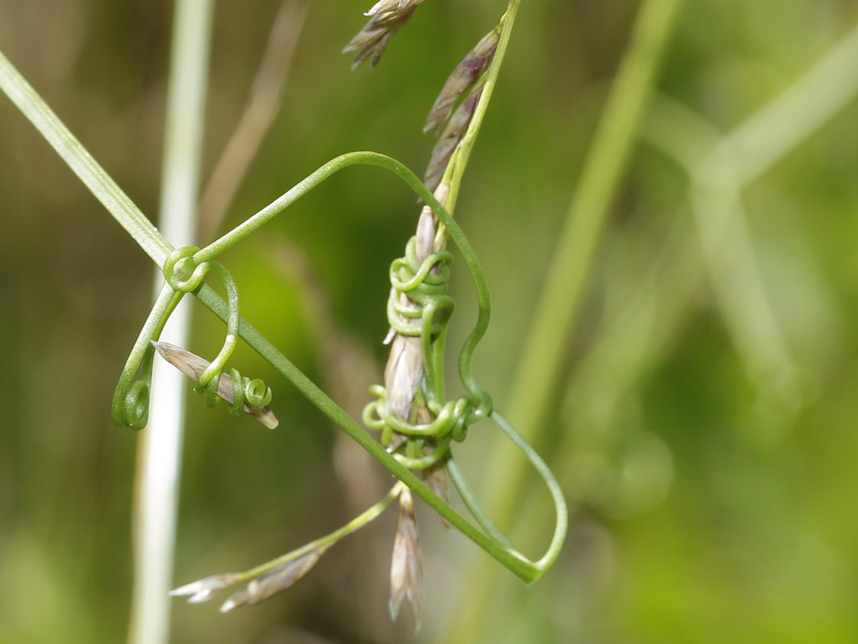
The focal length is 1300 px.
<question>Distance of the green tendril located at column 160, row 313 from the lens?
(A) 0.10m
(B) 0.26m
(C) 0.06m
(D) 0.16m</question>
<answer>(C)</answer>
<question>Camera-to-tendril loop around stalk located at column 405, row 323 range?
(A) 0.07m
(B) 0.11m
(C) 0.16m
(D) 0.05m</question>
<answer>(A)</answer>
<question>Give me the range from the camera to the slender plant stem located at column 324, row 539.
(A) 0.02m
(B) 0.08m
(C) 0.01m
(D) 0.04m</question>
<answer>(B)</answer>
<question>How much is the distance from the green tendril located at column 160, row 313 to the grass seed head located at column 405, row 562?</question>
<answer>0.02m</answer>
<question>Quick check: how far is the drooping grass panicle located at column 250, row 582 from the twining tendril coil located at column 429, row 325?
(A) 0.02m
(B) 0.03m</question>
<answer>(A)</answer>
